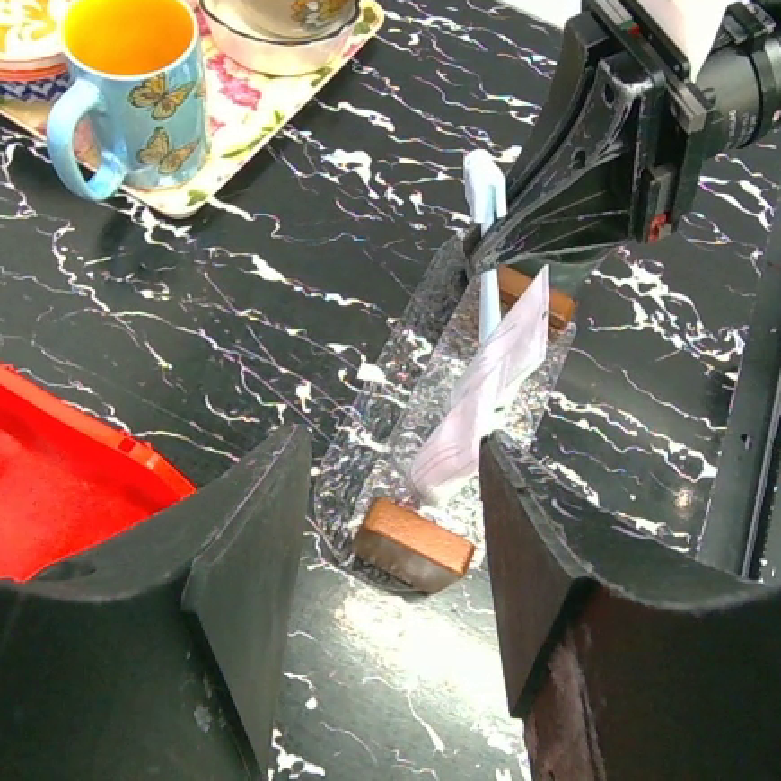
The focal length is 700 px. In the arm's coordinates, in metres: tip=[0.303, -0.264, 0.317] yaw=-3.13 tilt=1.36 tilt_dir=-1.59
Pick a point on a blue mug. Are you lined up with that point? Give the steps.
Blue mug: pixel (133, 52)
Going straight down, the gripper lands at: (321, 630)
Offset right in the picture ≈ -0.157 m
Offset up in the picture ≈ 0.357 m
Picture right, in the arm's axes = (cos(yaw), sin(yaw)) = (cos(-3.13), sin(-3.13)) = (-1.000, -0.012)
Picture up, in the arm's axes = (-sin(yaw), cos(yaw)) = (0.012, -1.000)
Move = offset right * picture right + offset up * picture up = -0.157 * (-1.000, -0.012) + 0.357 * (0.012, -1.000) = (0.161, -0.355) m
New position = tip + move = (0.303, -0.264) + (0.161, -0.355) = (0.464, -0.619) m
Length of the move = sqrt(0.161^2 + (-0.355)^2) = 0.390 m
Lined up (within 0.02 m)? 0.390 >= 0.02, so no
